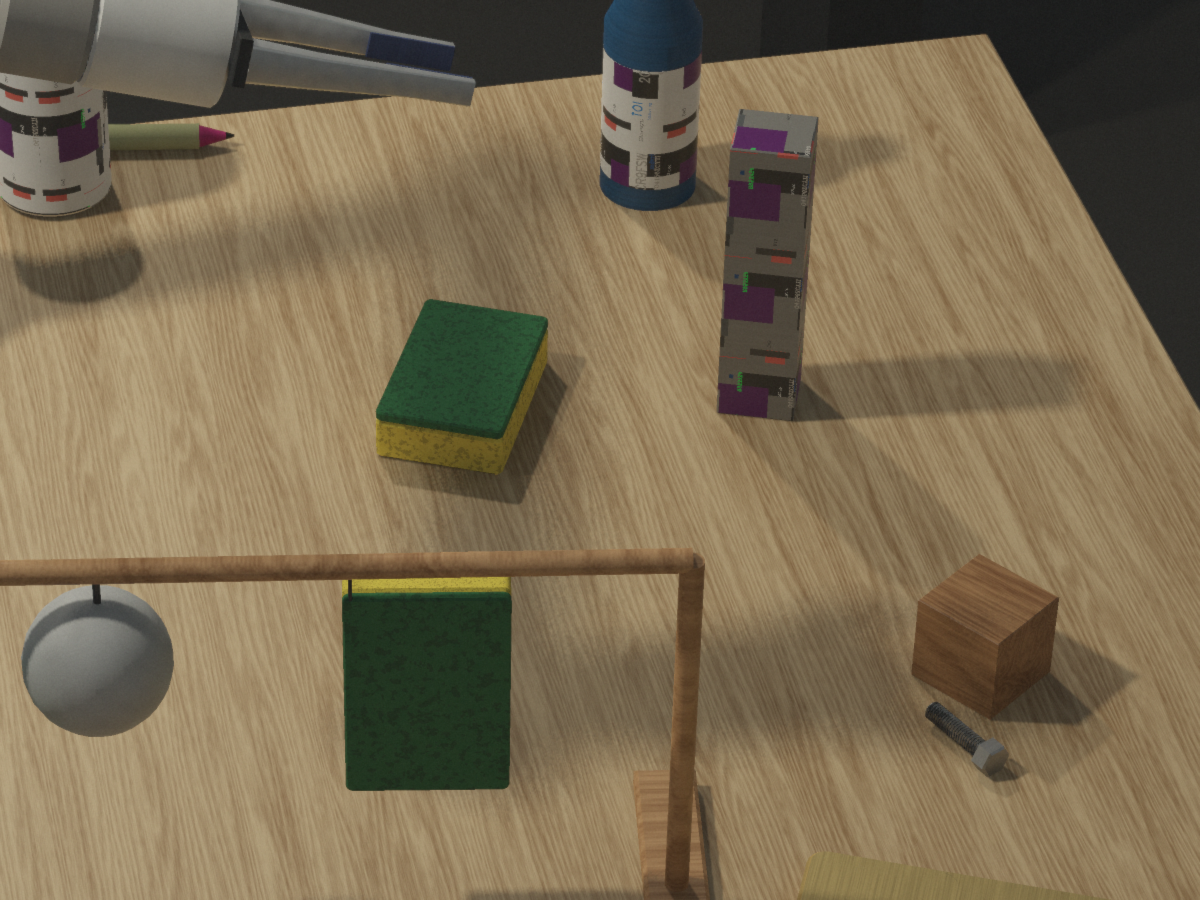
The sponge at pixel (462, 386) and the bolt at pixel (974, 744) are 1.2 ft apart.
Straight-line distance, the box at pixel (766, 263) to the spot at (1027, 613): 0.8 ft.
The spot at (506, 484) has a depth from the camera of 7.0 ft.
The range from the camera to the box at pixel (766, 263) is 6.9 ft.
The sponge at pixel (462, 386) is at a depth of 7.0 ft.
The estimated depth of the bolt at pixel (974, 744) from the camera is 6.4 ft.
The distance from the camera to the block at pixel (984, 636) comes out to 6.4 ft.
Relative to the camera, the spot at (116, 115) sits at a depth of 12.8 ft.
